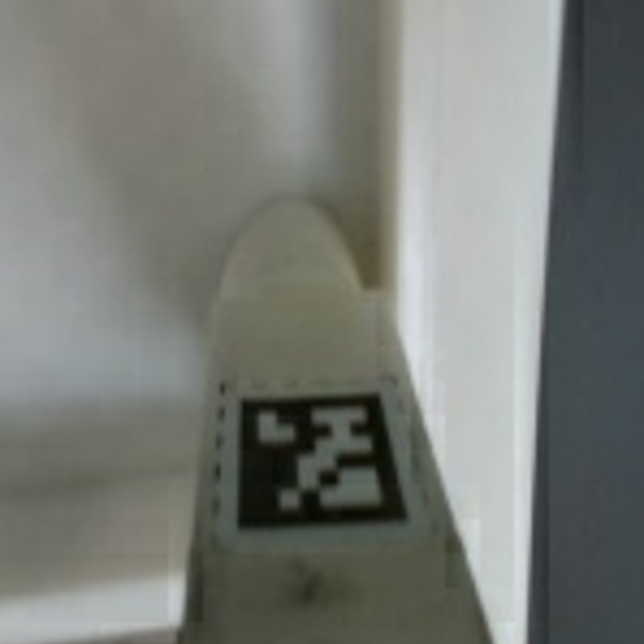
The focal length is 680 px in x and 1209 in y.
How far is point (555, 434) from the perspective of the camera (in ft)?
0.559

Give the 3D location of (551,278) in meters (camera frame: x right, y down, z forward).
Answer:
(0.053, -0.006, 0.162)

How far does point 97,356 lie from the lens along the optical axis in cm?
15.5

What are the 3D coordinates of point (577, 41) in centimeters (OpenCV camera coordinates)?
(5.5, -3.4, 15.2)

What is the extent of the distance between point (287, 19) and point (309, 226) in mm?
25

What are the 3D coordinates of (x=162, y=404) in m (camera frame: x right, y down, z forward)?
(-0.038, 0.011, 0.159)

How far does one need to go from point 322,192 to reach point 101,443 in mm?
62

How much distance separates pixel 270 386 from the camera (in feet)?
0.305

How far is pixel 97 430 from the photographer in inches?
6.26

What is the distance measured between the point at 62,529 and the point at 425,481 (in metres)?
0.101

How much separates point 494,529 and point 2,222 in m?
0.111

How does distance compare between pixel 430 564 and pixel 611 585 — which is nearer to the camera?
pixel 430 564

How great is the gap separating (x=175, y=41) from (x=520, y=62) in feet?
0.225

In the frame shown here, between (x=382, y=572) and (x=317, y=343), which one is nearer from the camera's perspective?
(x=382, y=572)

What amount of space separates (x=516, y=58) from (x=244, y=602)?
0.079 meters

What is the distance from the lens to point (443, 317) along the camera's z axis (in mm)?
131

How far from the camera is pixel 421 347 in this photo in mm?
131

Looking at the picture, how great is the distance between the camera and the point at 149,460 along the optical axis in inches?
6.39

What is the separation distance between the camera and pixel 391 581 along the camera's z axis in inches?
2.86

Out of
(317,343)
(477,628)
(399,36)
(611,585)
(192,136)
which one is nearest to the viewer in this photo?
(477,628)

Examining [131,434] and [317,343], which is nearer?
[317,343]

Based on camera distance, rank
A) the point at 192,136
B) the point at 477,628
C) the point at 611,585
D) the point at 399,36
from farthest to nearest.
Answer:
1. the point at 611,585
2. the point at 192,136
3. the point at 399,36
4. the point at 477,628

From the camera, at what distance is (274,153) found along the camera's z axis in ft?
0.488
